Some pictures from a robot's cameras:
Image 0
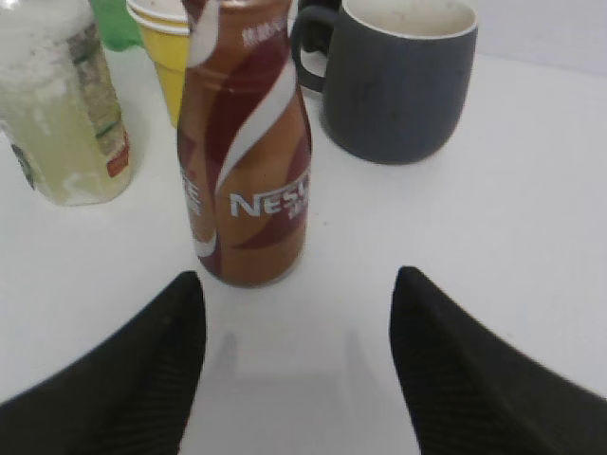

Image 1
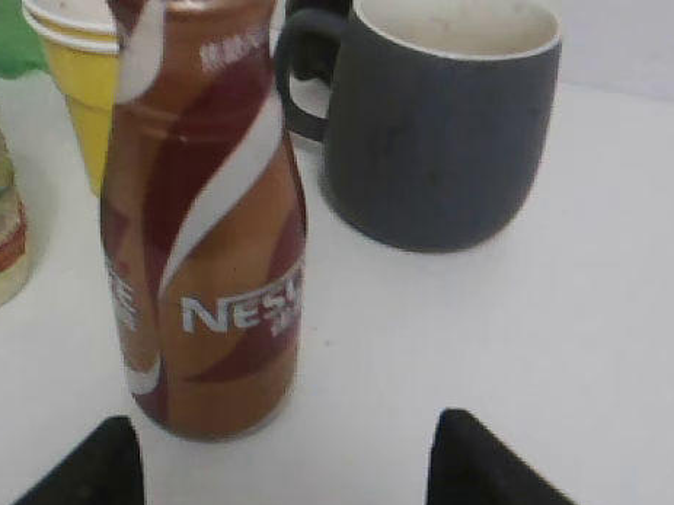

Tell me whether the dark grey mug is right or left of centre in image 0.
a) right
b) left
a
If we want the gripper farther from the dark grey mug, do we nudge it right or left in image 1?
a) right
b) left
b
